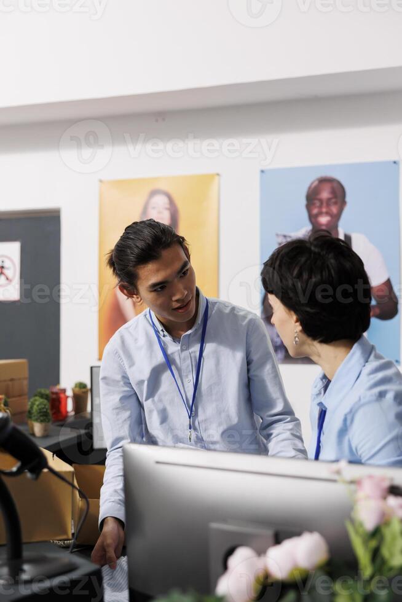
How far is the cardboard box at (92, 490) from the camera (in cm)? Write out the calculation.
Edges: (89, 465), (89, 546)
Actual span ≈ 20.0 cm
Apparent span = 546 − 465 = 81 px
Focal length ≈ 570 px
Distance = focal length × actual span ÷ apparent span = 570 × 20.0 ÷ 81 = 140.7 cm
